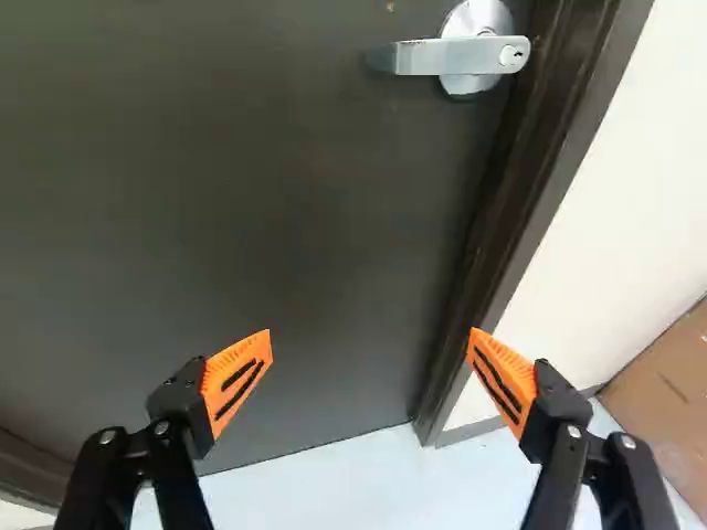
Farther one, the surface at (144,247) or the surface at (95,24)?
The surface at (144,247).
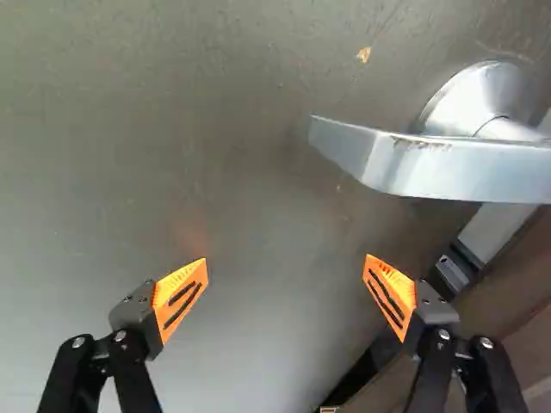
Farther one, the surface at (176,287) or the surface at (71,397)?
The surface at (176,287).
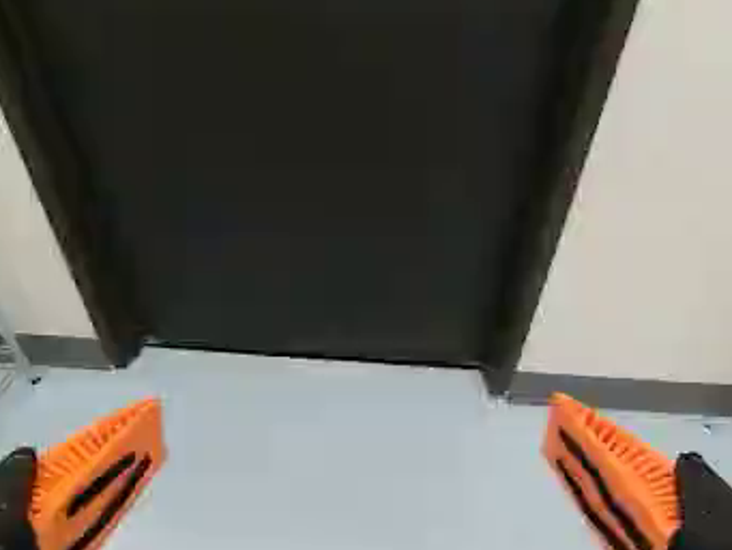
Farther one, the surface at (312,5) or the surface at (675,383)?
The surface at (675,383).
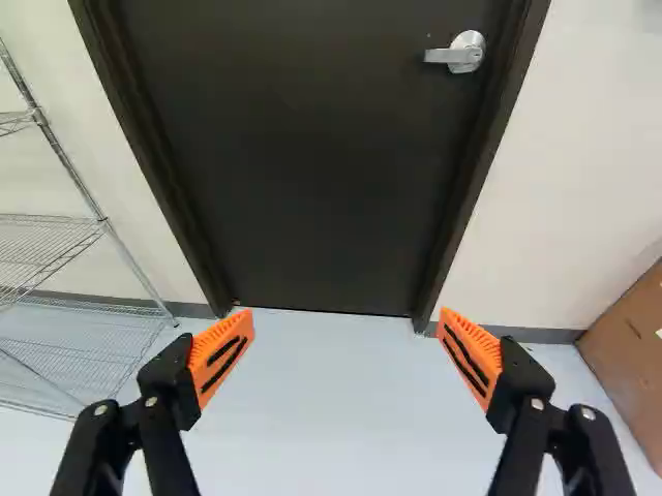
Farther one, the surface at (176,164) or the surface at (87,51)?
The surface at (176,164).
